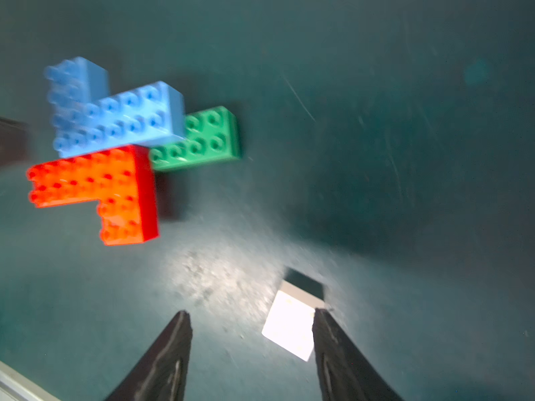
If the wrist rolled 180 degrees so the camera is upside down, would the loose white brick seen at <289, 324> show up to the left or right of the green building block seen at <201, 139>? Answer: left
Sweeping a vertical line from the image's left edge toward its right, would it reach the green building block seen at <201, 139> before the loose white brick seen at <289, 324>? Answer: yes
